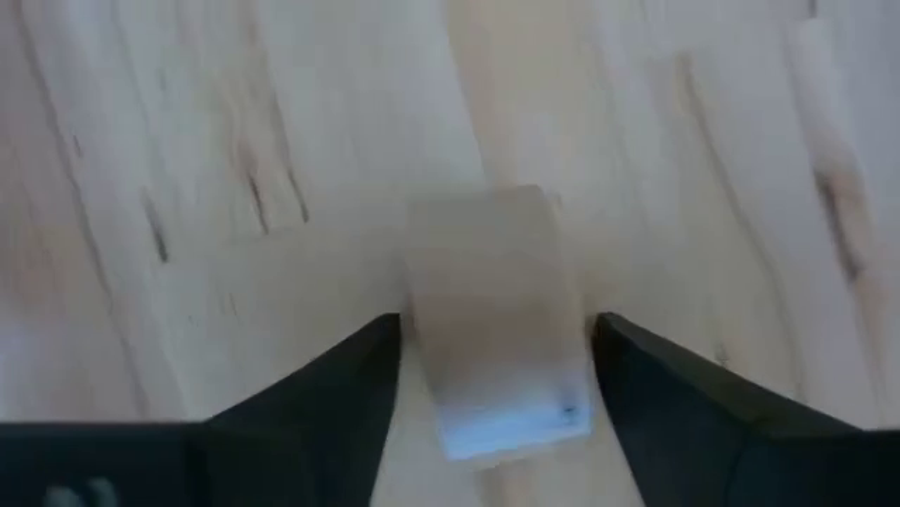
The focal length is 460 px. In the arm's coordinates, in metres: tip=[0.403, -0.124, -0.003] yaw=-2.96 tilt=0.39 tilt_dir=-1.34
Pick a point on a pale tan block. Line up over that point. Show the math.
Pale tan block: pixel (491, 327)
Spot straight below the gripper: (501, 334)
Gap right in the image ≈ -0.004 m
Gap up in the image ≈ 0.003 m
Image right, in the arm's axes = (cos(yaw), sin(yaw)) = (cos(-2.96), sin(-2.96)) = (-0.984, -0.181)
Image up, in the arm's axes = (-sin(yaw), cos(yaw)) = (0.181, -0.984)
Move = gap right · image right + gap up · image up = -0.004 · (-0.984, -0.181) + 0.003 · (0.181, -0.984) = (0.004, -0.002) m
Target = tip + move = (0.403, -0.124) + (0.004, -0.002) = (0.407, -0.126) m
Distance to move = √(0.004² + (-0.002)²) = 0.004 m
Lined up before the move (within 0.02 m)? 0.004 < 0.02, so yes
